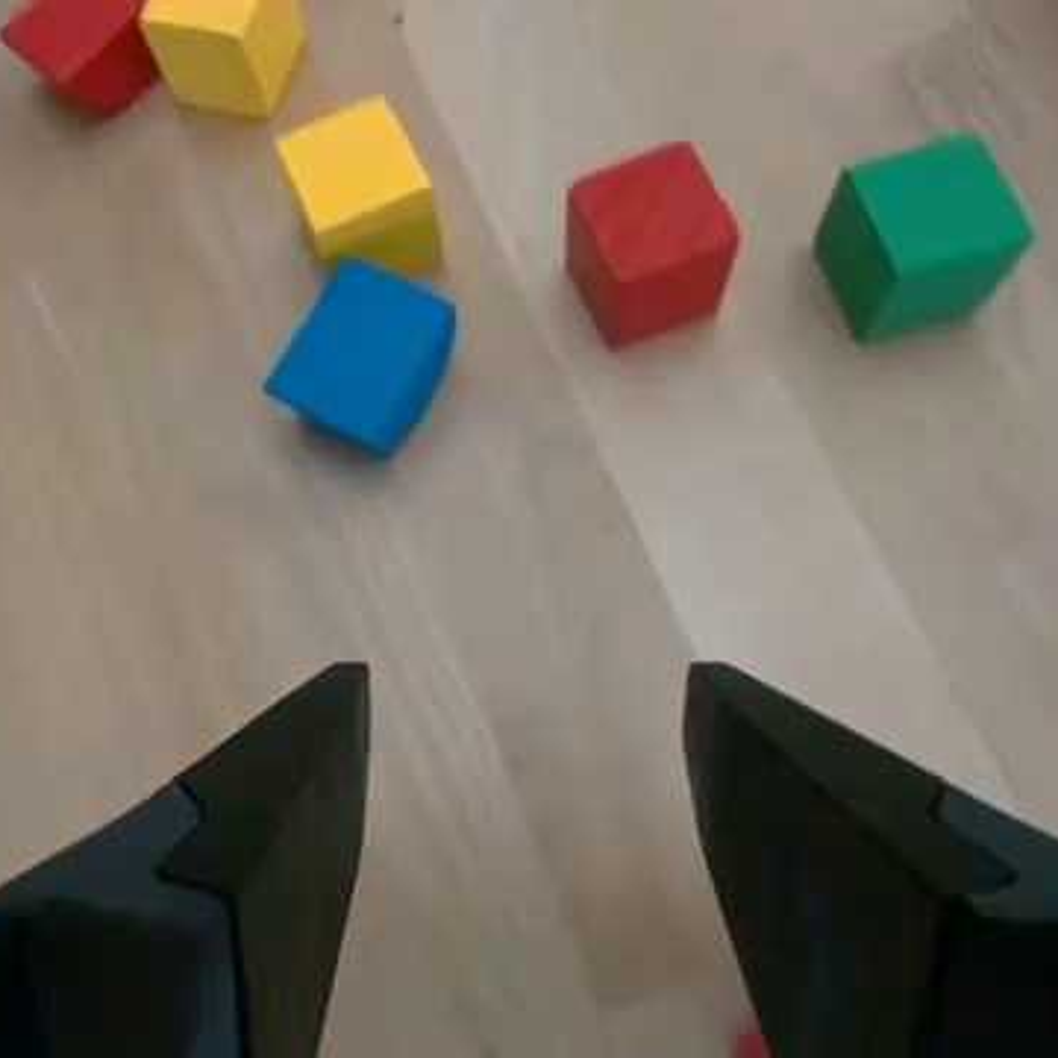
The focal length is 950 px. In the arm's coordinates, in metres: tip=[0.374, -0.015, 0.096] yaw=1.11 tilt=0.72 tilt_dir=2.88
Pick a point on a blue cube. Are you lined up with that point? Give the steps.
Blue cube: at (362, 351)
Where the gripper would land if lowered straight down: (564, 782)
Offset right in the picture ≈ -0.040 m
Offset up in the picture ≈ 0.093 m
Picture right, in the arm's axes = (cos(yaw), sin(yaw)) = (cos(1.11), sin(1.11)) = (0.445, 0.896)
Picture up, in the arm's axes = (-sin(yaw), cos(yaw)) = (-0.896, 0.445)
Move = offset right × picture right + offset up × picture up = -0.040 × (0.445, 0.896) + 0.093 × (-0.896, 0.445) = (-0.101, 0.006) m
Goal = tip + move = (0.374, -0.015) + (-0.101, 0.006) = (0.273, -0.009) m
Distance to move = √((-0.101)² + 0.006²) = 0.101 m
Lined up (within 0.02 m)? 0.101 ≥ 0.02, so no
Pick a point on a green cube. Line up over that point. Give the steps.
Green cube: at (927, 239)
Where the gripper would land if lowered straight down: (564, 782)
Offset right in the picture ≈ 0.081 m
Offset up in the picture ≈ 0.106 m
Picture right, in the arm's axes = (cos(yaw), sin(yaw)) = (cos(1.11), sin(1.11)) = (0.445, 0.896)
Picture up, in the arm's axes = (-sin(yaw), cos(yaw)) = (-0.896, 0.445)
Move = offset right × picture right + offset up × picture up = 0.081 × (0.445, 0.896) + 0.106 × (-0.896, 0.445) = (-0.059, 0.120) m
Goal = tip + move = (0.374, -0.015) + (-0.059, 0.120) = (0.315, 0.105) m
Distance to move = √((-0.059)² + 0.120²) = 0.134 m
Already lined up (within 0.02 m)? 0.134 ≥ 0.02, so no
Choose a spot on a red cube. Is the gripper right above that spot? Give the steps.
Red cube: at (650, 239)
Where the gripper would land if lowered straight down: (564, 782)
Offset right in the picture ≈ 0.024 m
Offset up in the picture ≈ 0.110 m
Picture right, in the arm's axes = (cos(yaw), sin(yaw)) = (cos(1.11), sin(1.11)) = (0.445, 0.896)
Picture up, in the arm's axes = (-sin(yaw), cos(yaw)) = (-0.896, 0.445)
Move = offset right × picture right + offset up × picture up = 0.024 × (0.445, 0.896) + 0.110 × (-0.896, 0.445) = (-0.088, 0.070) m
Goal = tip + move = (0.374, -0.015) + (-0.088, 0.070) = (0.286, 0.055) m
Distance to move = √((-0.088)² + 0.070²) = 0.112 m
Lined up (within 0.02 m)? 0.112 ≥ 0.02, so no
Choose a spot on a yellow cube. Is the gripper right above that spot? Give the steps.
Yellow cube: at (360, 180)
Where the gripper would land if lowered straight down: (564, 782)
Offset right in the picture ≈ -0.040 m
Offset up in the picture ≈ 0.132 m
Picture right, in the arm's axes = (cos(yaw), sin(yaw)) = (cos(1.11), sin(1.11)) = (0.445, 0.896)
Picture up, in the arm's axes = (-sin(yaw), cos(yaw)) = (-0.896, 0.445)
Move = offset right × picture right + offset up × picture up = -0.040 × (0.445, 0.896) + 0.132 × (-0.896, 0.445) = (-0.136, 0.023) m
Goal = tip + move = (0.374, -0.015) + (-0.136, 0.023) = (0.238, 0.008) m
Distance to move = √((-0.136)² + 0.023²) = 0.138 m
Lined up (within 0.02 m)? 0.138 ≥ 0.02, so no
